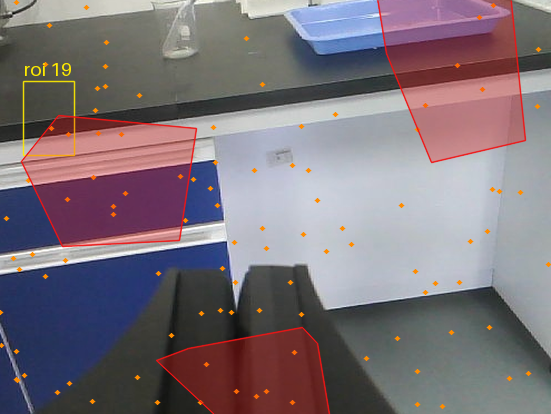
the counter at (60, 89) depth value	825 mm.
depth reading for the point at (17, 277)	839 mm.
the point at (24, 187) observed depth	773 mm.
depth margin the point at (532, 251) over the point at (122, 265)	393 mm.
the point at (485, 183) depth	1319 mm.
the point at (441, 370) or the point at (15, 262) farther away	The point at (441, 370).
